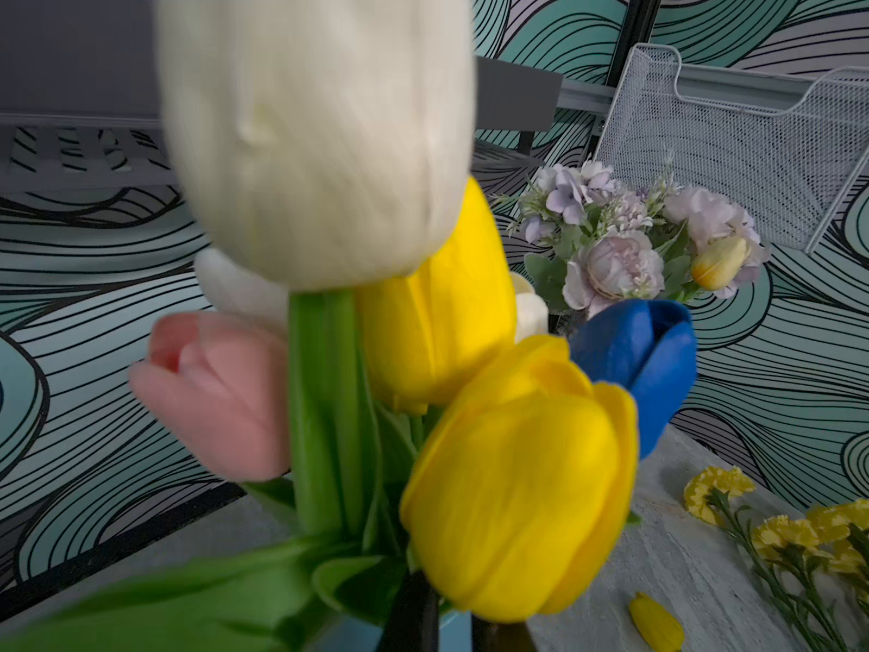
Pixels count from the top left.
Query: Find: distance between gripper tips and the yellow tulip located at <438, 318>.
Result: 5.9 centimeters.
